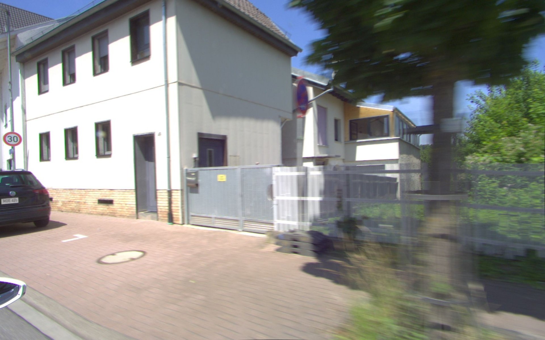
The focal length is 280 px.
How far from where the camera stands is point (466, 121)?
1841mm

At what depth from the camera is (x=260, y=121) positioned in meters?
10.4

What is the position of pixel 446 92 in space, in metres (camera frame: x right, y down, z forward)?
(1.21, -0.55, 1.93)

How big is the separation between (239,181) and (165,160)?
2.69 metres

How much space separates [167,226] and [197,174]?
1.54 metres

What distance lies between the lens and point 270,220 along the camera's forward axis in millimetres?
6206

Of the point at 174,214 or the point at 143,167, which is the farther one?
the point at 143,167

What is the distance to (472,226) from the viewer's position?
12.6 ft

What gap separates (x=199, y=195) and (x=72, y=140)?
6892 mm

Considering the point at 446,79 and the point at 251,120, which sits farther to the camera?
the point at 251,120

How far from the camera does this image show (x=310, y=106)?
486 cm

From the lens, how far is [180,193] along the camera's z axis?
25.3 ft

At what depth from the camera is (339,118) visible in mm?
15334

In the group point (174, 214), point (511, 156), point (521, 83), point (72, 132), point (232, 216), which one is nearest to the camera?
point (521, 83)

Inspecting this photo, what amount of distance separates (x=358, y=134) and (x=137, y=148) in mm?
13825

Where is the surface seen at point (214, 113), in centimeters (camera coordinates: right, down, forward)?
(-181, -185, 862)

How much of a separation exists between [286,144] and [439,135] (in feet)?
38.6

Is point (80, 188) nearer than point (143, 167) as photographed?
No

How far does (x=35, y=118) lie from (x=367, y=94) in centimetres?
1456

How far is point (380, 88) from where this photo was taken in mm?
2484

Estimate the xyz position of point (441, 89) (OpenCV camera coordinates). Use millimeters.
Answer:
(1184, -581, 1953)

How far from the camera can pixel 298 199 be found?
16.9 feet

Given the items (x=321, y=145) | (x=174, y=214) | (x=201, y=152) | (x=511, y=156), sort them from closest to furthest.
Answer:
(x=174, y=214) → (x=201, y=152) → (x=511, y=156) → (x=321, y=145)
